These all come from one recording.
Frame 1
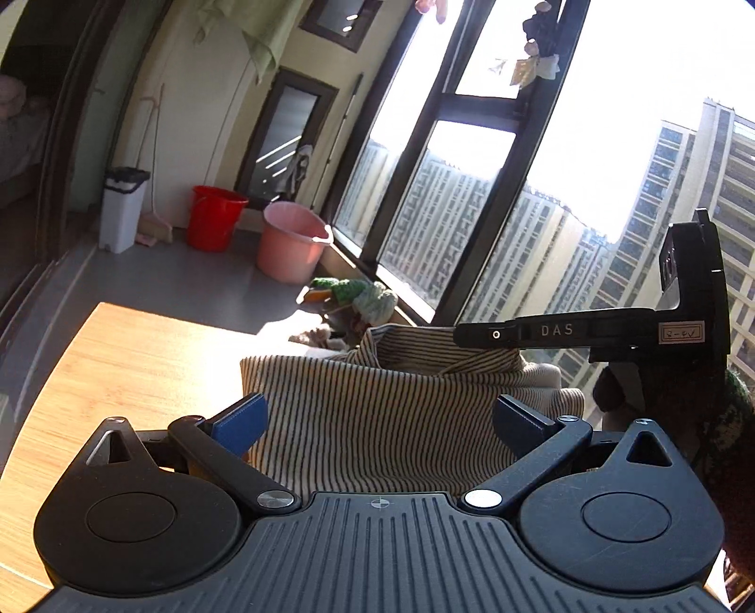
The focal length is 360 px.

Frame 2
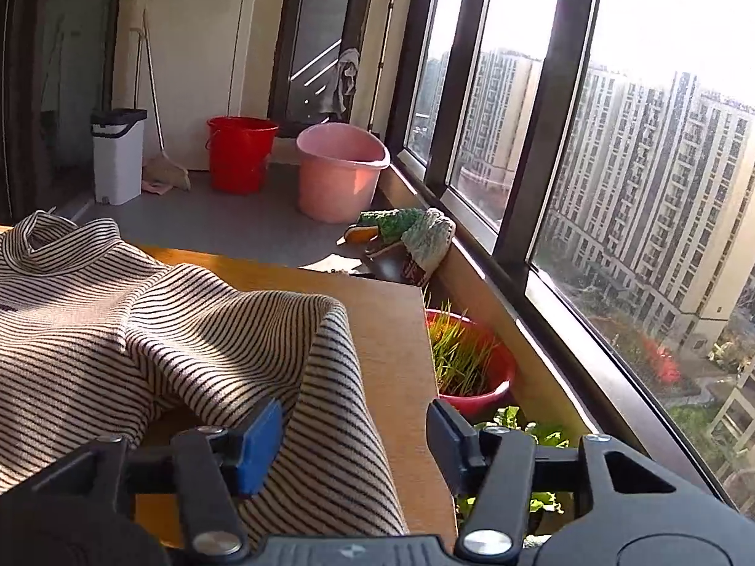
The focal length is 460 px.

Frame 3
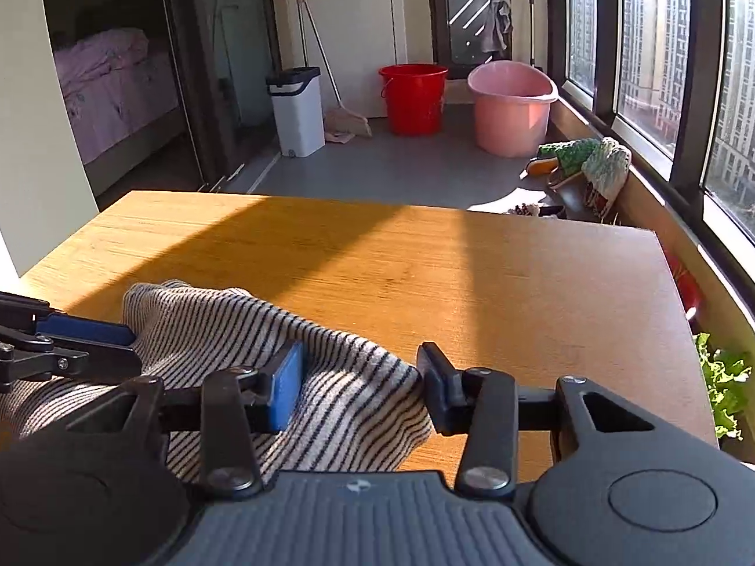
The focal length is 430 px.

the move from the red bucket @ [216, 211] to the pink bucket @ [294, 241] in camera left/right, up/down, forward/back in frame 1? 46.1 centimetres to the right, 18.5 centimetres down, 4.1 centimetres forward
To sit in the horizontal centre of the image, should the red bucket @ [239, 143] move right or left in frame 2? right
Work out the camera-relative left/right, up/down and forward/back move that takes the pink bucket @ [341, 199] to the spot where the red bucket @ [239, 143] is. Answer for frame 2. 47.1 centimetres to the left, 29.0 centimetres up, 6.9 centimetres forward
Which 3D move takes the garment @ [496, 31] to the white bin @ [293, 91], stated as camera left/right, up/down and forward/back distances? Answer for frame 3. 102.8 centimetres to the left, 47.2 centimetres down, 22.3 centimetres back
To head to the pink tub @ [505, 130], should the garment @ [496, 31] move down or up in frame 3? down
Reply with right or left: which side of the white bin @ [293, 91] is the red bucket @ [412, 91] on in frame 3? right
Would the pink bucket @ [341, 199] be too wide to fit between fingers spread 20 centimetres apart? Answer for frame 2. yes
